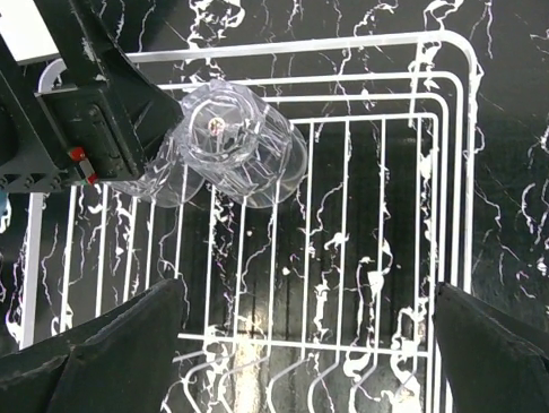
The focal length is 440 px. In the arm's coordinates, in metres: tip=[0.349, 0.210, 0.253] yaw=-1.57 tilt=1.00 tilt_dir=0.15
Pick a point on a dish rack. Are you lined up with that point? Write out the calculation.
Dish rack: at (416, 102)
Going straight down, the gripper lands at: (368, 291)
Gap right in the image ≈ 0.045 m
Gap up in the image ≈ 0.162 m
Image right, in the arm's axes = (cos(yaw), sin(yaw)) = (cos(-1.57), sin(-1.57)) = (0.001, -1.000)
Image up, in the arm's axes = (-sin(yaw), cos(yaw)) = (1.000, 0.001)
Move = gap right × image right + gap up × image up = 0.045 × (0.001, -1.000) + 0.162 × (1.000, 0.001) = (0.162, -0.045) m
Target = tip + move = (0.349, 0.210) + (0.162, -0.045) = (0.511, 0.165) m
Length of the move = √(0.162² + (-0.045)²) = 0.168 m
Lined up (within 0.02 m)? 0.168 ≥ 0.02, so no
